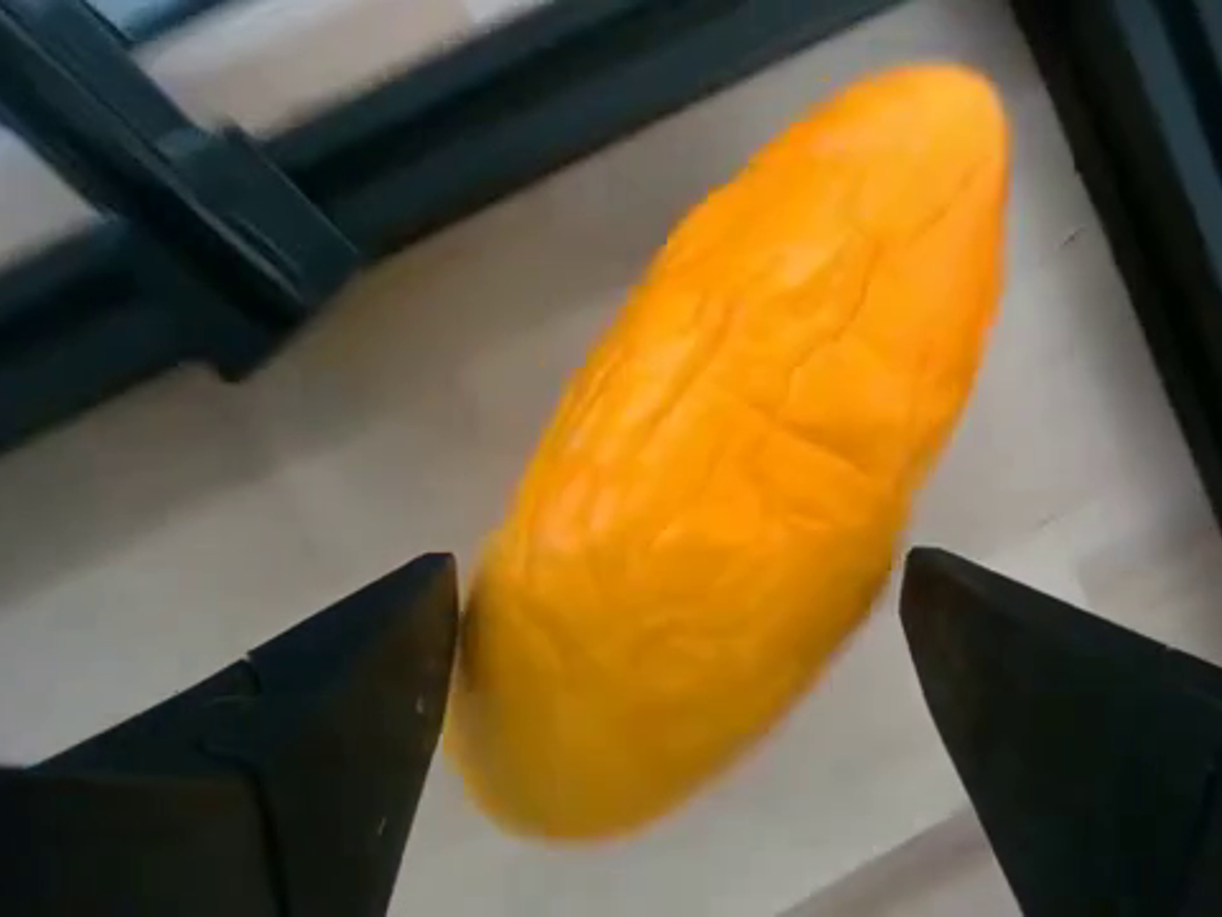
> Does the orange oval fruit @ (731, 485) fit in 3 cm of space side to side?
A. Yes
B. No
B
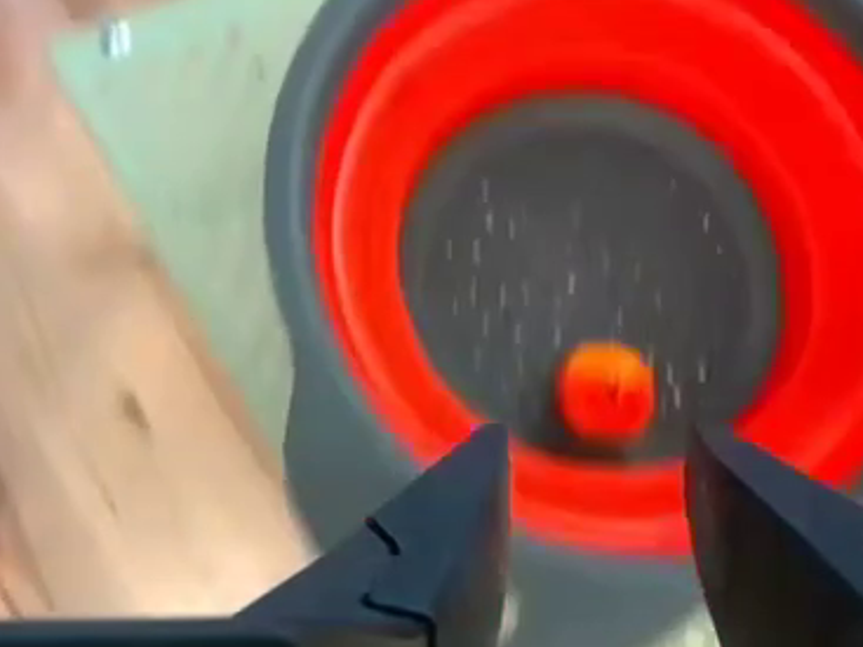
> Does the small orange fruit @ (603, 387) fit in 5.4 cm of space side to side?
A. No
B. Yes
B
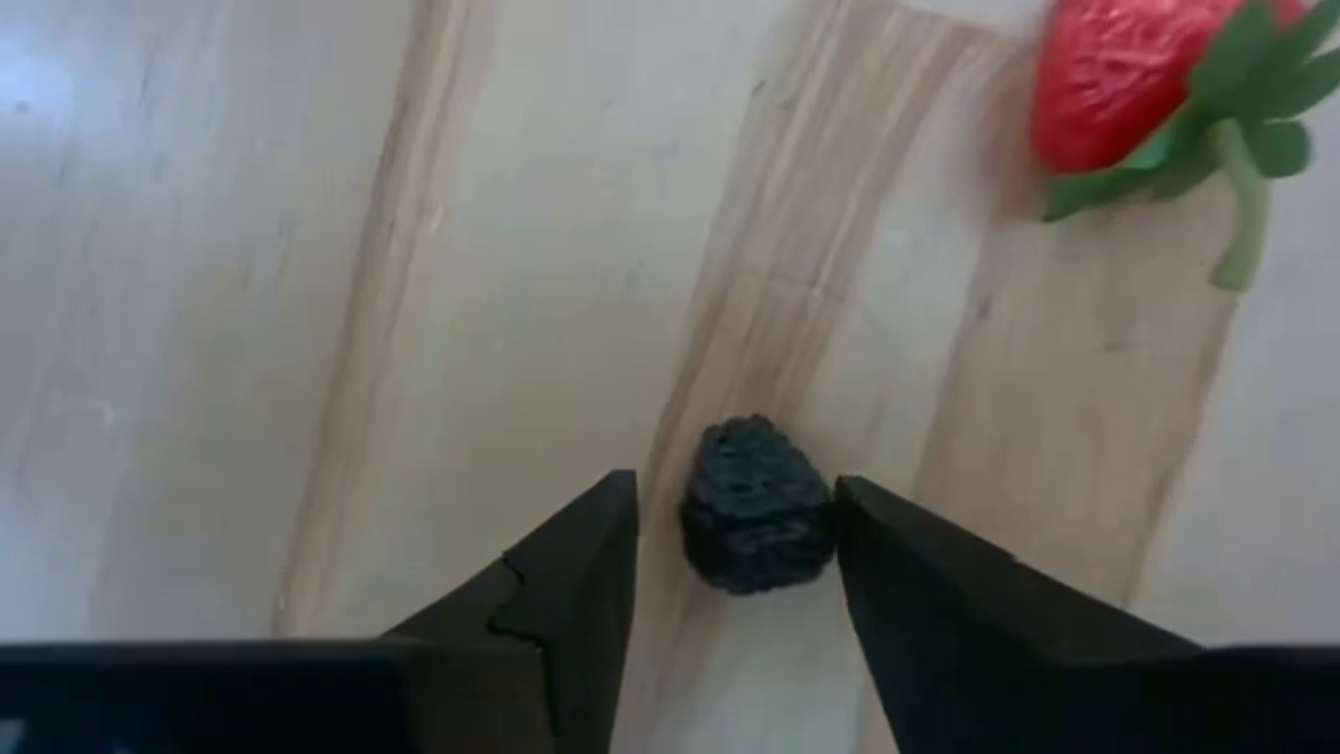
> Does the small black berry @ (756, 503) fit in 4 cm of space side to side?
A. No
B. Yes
B
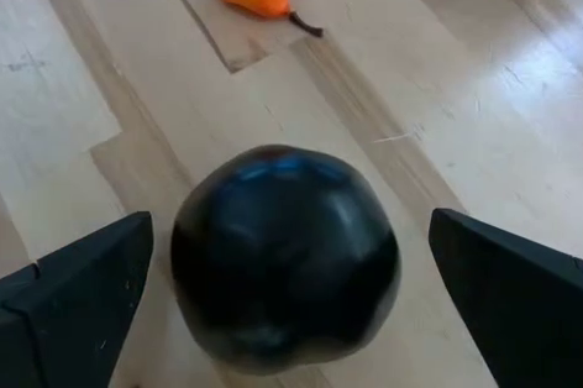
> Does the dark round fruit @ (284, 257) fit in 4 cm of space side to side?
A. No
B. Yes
A
